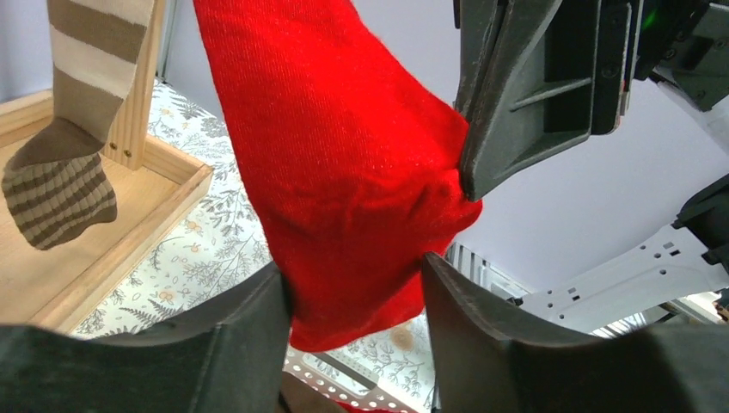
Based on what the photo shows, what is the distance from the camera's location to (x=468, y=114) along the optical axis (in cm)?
12.6

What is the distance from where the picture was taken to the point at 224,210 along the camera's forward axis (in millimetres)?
559

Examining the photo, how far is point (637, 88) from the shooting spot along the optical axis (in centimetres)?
58.6

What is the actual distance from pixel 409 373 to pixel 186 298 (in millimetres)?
308

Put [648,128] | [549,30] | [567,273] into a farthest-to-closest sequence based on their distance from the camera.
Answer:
1. [567,273]
2. [648,128]
3. [549,30]

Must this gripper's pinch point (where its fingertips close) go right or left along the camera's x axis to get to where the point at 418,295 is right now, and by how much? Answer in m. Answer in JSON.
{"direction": "right", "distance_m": 0.023}

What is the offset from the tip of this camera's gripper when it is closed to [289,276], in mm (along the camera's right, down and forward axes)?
(-23, 3, -27)

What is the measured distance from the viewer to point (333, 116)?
0.106 meters

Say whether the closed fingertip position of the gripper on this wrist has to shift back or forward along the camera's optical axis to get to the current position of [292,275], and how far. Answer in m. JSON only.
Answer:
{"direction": "back", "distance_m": 0.028}

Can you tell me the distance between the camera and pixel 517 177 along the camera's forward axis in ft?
2.321

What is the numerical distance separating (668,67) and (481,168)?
0.585 ft

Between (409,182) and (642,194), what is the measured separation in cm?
73.8

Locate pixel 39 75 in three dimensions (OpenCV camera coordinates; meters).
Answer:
(-0.493, -0.203, 0.550)

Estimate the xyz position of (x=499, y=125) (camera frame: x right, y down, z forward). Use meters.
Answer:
(0.045, -0.029, 0.125)

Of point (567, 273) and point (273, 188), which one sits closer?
point (273, 188)

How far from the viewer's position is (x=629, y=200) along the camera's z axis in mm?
674

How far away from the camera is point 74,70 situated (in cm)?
22.3

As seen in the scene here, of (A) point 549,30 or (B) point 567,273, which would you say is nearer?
(A) point 549,30

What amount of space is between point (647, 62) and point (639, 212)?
58.9 cm

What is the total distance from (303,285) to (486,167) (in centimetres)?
7.2

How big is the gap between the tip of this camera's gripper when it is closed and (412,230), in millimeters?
35

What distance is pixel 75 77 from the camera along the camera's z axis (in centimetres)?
22.5

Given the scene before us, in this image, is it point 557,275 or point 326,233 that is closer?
point 326,233

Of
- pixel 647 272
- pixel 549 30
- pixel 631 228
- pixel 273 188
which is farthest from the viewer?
pixel 631 228

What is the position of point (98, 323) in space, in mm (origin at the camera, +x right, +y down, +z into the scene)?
(-272, 115, 370)

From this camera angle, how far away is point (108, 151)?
0.518m

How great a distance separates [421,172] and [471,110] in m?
0.033
